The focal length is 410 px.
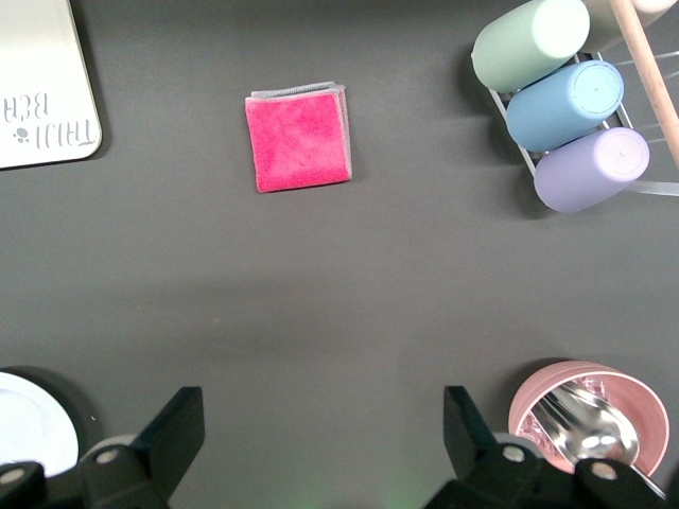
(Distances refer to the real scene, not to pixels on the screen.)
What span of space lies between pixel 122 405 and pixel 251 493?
0.242m

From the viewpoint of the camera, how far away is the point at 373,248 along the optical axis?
0.555 metres

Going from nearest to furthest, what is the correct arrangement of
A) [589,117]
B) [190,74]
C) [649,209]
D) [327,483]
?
[589,117] < [190,74] < [649,209] < [327,483]

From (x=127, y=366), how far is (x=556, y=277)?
2.049 feet

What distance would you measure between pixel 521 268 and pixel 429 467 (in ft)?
1.100

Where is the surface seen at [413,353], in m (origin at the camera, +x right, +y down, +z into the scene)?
(0.101, 0.140, 0.589)

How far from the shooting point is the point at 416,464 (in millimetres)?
629

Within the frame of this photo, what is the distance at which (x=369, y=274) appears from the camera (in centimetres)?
56.4

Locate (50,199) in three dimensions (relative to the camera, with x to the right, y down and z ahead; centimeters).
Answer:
(-39.0, -7.5, 54.3)

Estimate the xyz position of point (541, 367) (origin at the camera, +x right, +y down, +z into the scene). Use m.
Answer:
(0.288, 0.161, 0.591)

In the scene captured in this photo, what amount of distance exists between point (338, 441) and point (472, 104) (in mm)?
514

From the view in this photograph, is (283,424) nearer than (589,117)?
No

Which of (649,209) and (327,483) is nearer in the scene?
(649,209)

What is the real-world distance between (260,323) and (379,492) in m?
0.331

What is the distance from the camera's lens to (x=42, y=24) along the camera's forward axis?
19.43 inches

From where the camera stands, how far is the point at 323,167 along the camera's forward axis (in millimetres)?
518

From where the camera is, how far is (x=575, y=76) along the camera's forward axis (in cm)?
36.4

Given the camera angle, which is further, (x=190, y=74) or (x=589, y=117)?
(x=190, y=74)

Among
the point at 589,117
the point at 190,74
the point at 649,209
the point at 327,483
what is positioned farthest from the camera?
the point at 327,483

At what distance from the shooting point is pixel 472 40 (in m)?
0.498

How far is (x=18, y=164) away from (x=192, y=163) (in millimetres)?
227

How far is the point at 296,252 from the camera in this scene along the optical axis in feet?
1.829

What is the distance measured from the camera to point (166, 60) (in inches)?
19.82
